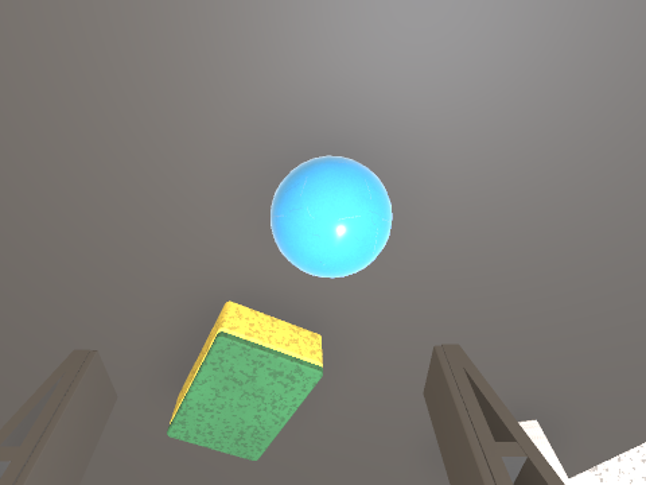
Of the pair the sponge at column 246, row 383 and the ball at column 331, row 216, the one farther out is the sponge.
From where the picture was taken, the surface at column 199, row 66 is about 0.179 metres away.
Measured from the camera, the surface at column 518, row 117 is 0.199 metres away.
Seen from the camera, the surface at column 536, row 322 lies at a depth of 0.268 metres.
The surface at column 547, row 139 has a depth from the camera of 0.205 metres.
The depth of the surface at column 67, row 294 is 0.243 metres.
Measured from the camera, the surface at column 302, row 288 is 0.247 metres away.
